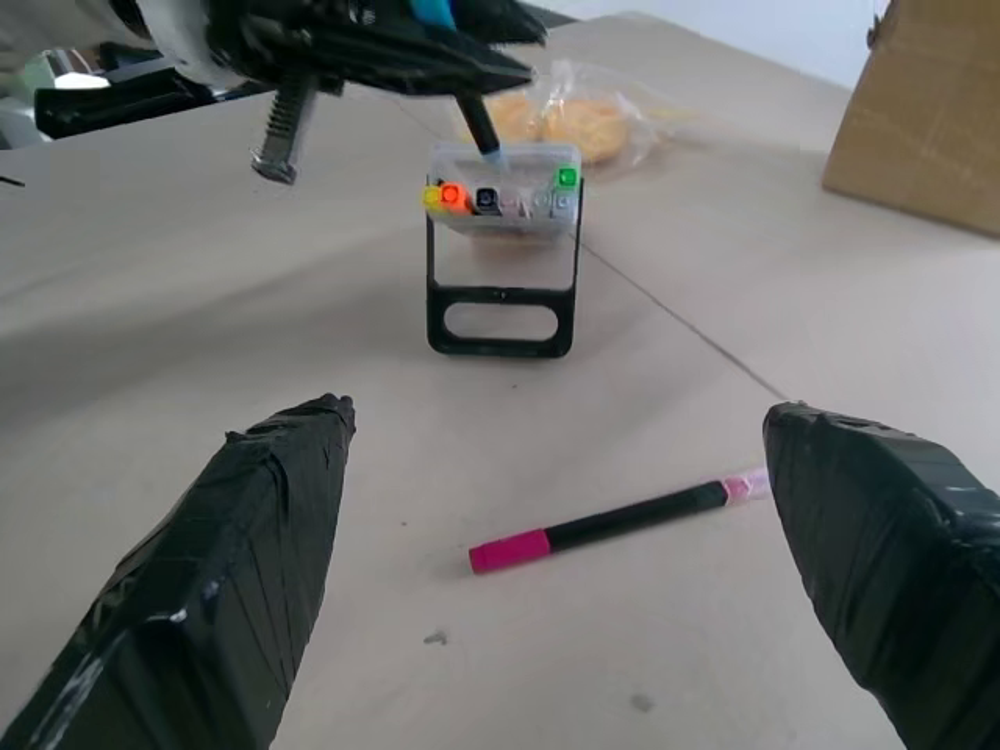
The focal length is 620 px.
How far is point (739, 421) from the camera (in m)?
0.295
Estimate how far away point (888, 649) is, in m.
0.068
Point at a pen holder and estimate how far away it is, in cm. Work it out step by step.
Location: (502, 225)
Endpoints: (503, 167), (503, 355)
Size in the image = 355 - 167 = 188 px
Actual size ≈ 9.3 cm
Distance from the camera = focal length * actual size / size in the image = 620 * 9.3 / 188 = 30.7 cm
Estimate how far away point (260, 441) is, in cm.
7.6
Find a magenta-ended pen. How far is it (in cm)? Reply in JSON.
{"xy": [522, 547], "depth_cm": 24.5}
